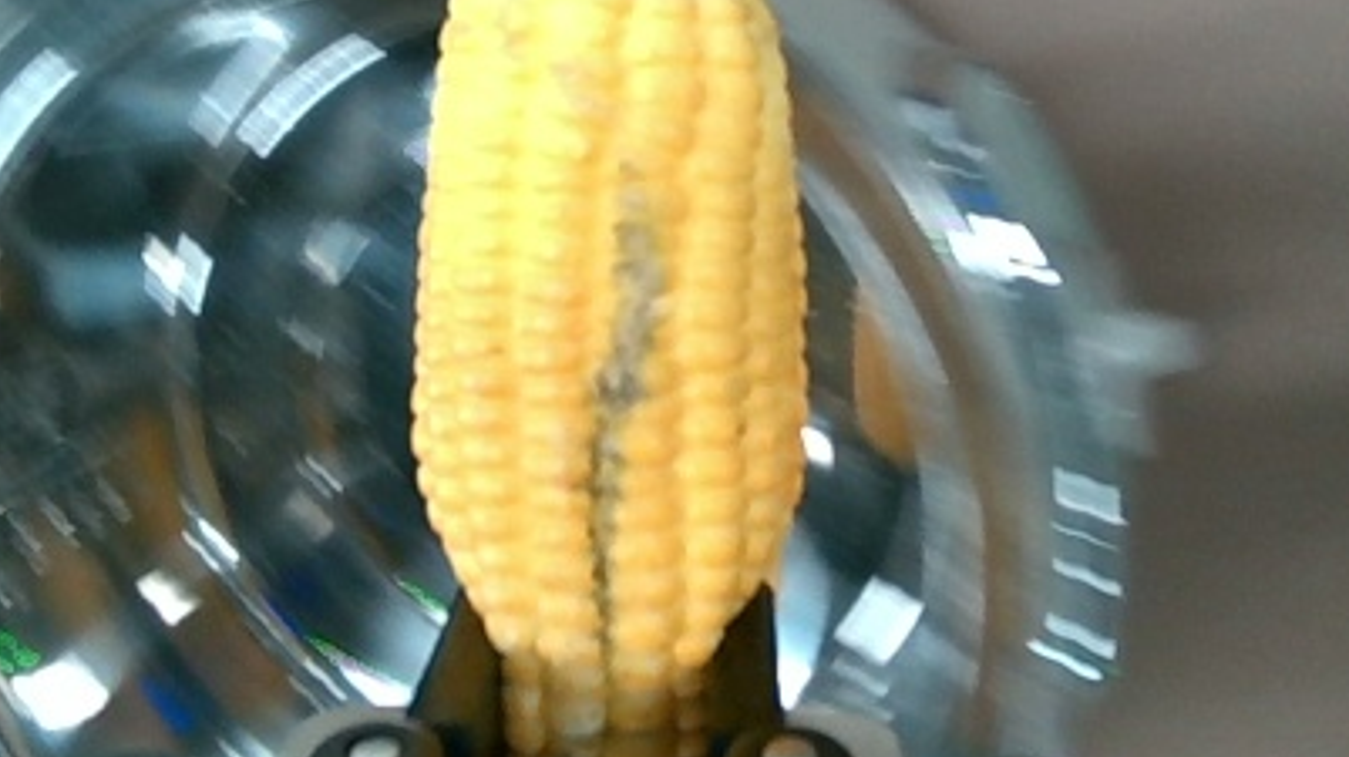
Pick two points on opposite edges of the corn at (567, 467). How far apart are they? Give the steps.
Real size ≈ 4.3 cm
Edges: (422, 467), (802, 467)
Apparent size = 802 - 422 = 380 px
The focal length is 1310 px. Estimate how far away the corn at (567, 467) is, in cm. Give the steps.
Distance = focal length × real size / apparent size = 1310 × 4.3 / 380 = 14.8 cm
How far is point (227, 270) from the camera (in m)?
0.29
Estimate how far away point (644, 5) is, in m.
0.14
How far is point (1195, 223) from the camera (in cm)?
31.6
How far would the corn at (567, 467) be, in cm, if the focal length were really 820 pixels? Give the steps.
Distance = focal length × real size / apparent size = 820 × 4.3 / 380 = 9.3 cm
